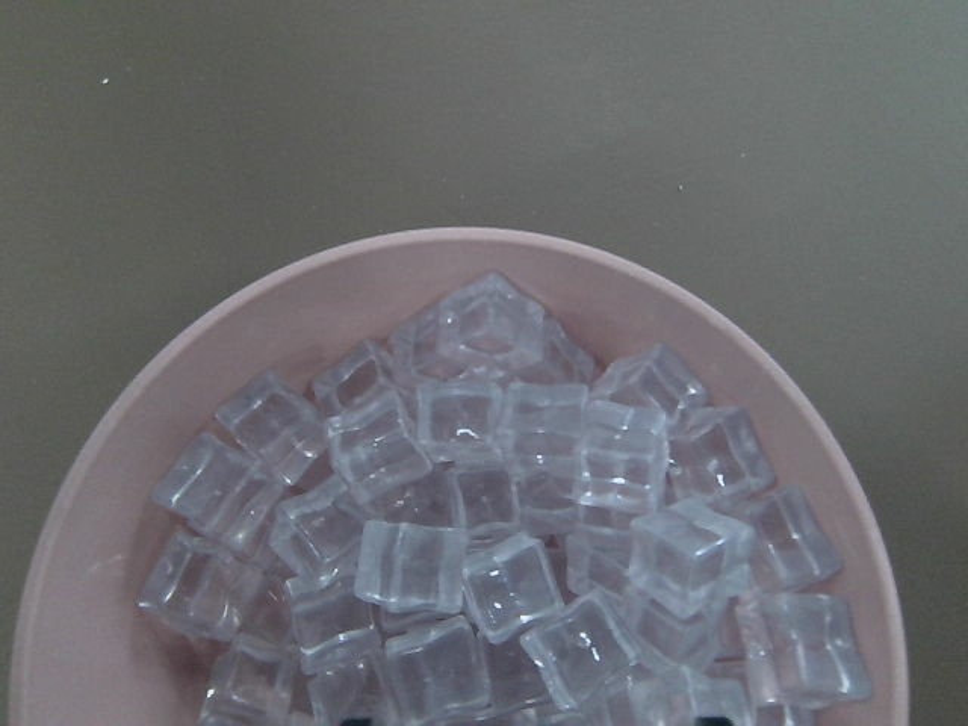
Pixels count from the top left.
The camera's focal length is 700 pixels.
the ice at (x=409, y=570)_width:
2.7 centimeters
